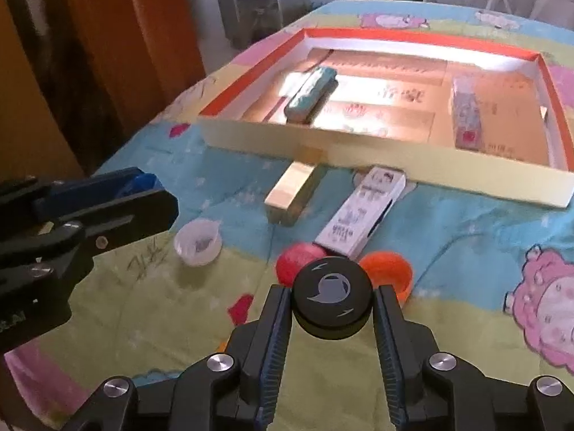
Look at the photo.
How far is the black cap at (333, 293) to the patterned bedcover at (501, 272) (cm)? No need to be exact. 12 centimeters.
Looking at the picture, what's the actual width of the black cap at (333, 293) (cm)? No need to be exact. 3 centimeters.
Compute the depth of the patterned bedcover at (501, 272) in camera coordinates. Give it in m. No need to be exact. 0.18 meters.
